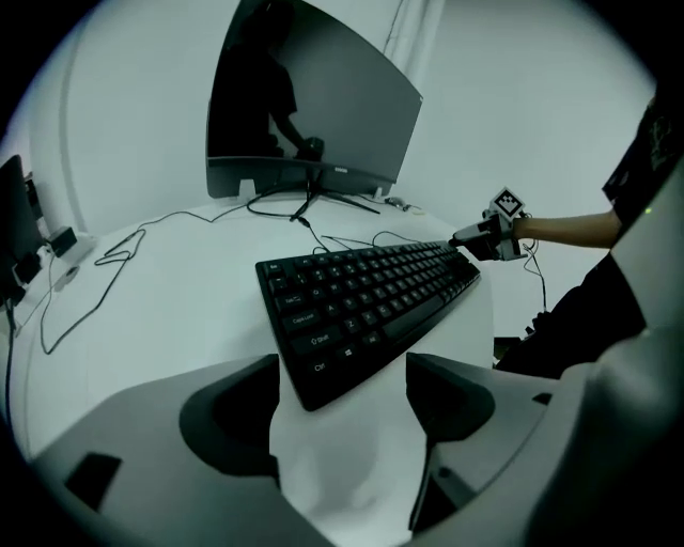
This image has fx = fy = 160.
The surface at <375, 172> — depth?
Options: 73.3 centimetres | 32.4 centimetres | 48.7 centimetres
48.7 centimetres

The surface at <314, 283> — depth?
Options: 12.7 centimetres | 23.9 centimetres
12.7 centimetres

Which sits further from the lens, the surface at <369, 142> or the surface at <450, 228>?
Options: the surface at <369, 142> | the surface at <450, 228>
the surface at <450, 228>

